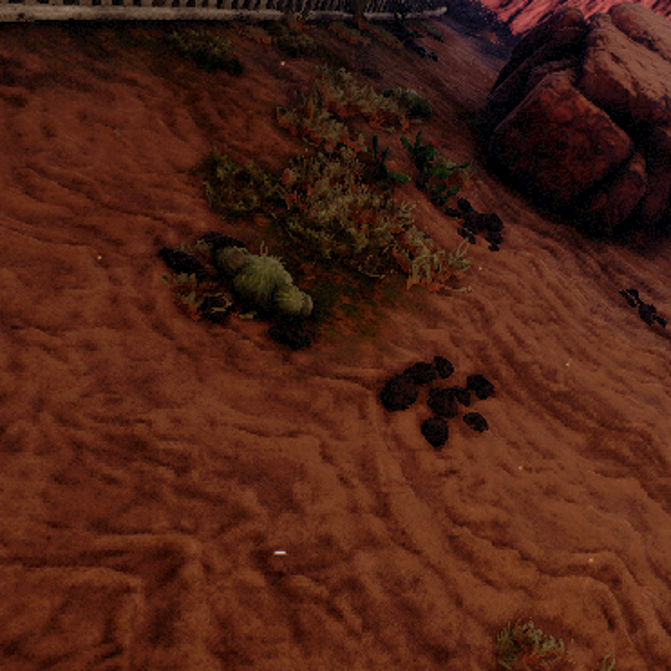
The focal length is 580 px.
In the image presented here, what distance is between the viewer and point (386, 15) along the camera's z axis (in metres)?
10.3

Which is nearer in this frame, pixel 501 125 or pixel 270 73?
pixel 270 73

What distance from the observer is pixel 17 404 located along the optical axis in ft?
6.89

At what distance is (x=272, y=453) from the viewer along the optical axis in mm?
2355

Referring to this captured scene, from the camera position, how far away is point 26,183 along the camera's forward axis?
3.13m

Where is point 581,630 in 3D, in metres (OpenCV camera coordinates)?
(1.02, 1.22, 2.24)

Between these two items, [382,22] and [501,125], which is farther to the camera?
[382,22]

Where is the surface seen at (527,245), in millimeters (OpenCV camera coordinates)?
(1804, -830, 5323)

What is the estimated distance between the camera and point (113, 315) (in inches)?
103

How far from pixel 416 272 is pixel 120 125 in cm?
213

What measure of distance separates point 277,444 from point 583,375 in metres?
2.46

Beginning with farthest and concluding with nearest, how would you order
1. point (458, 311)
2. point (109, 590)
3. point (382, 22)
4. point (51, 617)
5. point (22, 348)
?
point (382, 22) > point (458, 311) > point (22, 348) > point (109, 590) > point (51, 617)

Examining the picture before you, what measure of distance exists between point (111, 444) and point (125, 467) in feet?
0.37

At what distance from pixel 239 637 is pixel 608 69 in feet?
20.9

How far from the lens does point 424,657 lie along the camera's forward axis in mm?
1920

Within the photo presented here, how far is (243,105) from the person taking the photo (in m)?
4.95

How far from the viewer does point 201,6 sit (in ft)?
20.1

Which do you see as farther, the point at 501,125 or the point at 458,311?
the point at 501,125

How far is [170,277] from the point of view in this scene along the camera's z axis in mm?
2884

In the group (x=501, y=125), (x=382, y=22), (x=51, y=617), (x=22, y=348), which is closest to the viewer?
(x=51, y=617)

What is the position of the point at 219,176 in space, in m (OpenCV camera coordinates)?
(-0.68, -0.94, 3.62)

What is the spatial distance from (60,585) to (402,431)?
5.03ft

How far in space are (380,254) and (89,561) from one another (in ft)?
8.86
